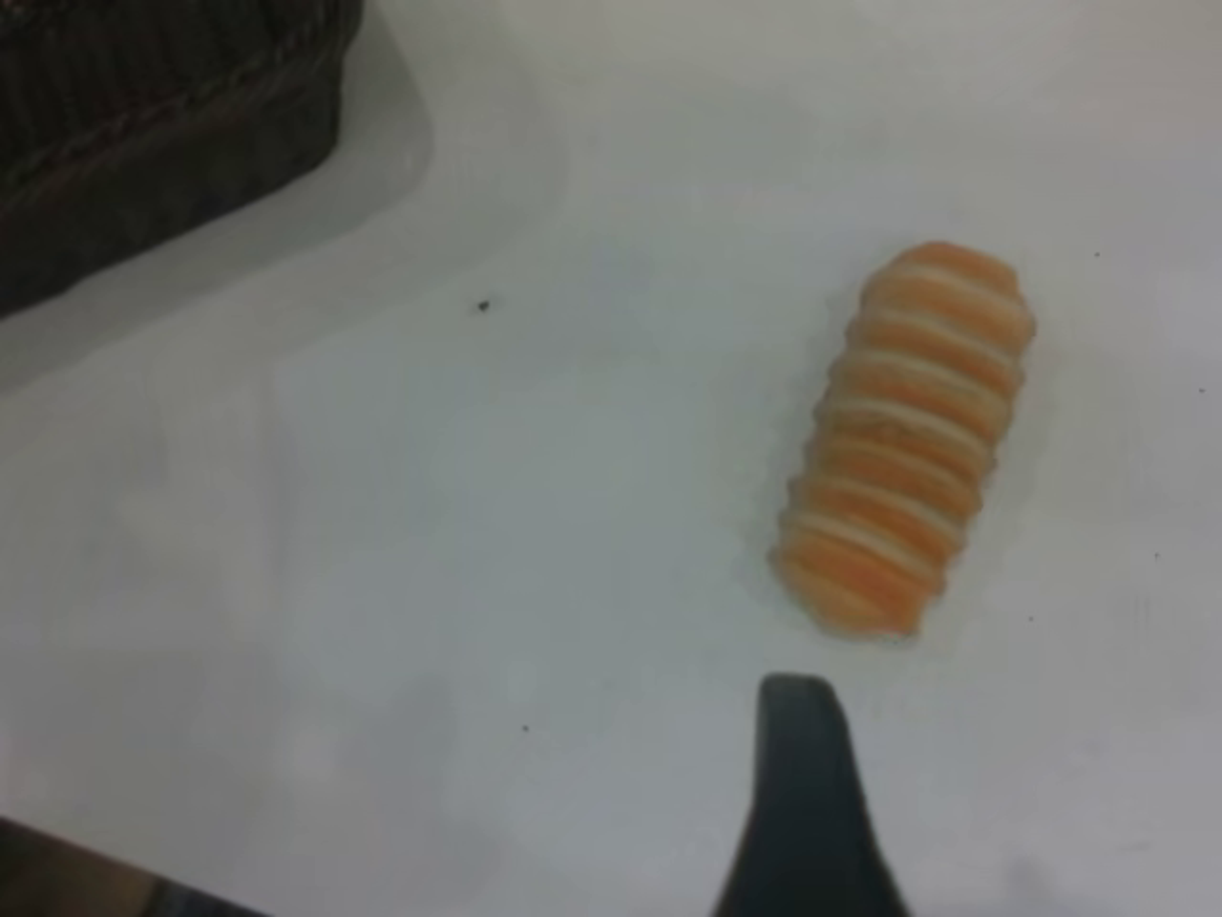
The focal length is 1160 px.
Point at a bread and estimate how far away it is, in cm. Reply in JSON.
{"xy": [907, 461], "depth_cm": 38.9}
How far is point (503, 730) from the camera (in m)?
0.421
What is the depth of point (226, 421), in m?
0.483
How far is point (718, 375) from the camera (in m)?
0.458
